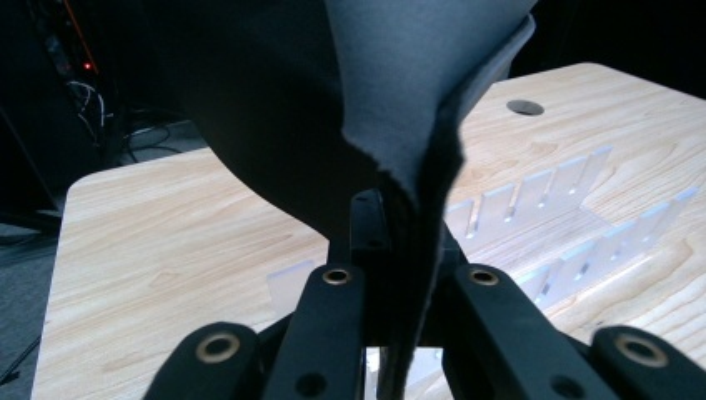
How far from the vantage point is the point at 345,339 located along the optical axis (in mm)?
58

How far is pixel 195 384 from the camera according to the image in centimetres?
5.1

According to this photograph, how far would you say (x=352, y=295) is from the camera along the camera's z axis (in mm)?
69

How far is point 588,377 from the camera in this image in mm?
51

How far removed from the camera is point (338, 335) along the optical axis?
59 millimetres

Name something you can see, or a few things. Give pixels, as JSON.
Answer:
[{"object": "dark grey cloth", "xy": [400, 100]}]

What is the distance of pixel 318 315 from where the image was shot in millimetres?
63
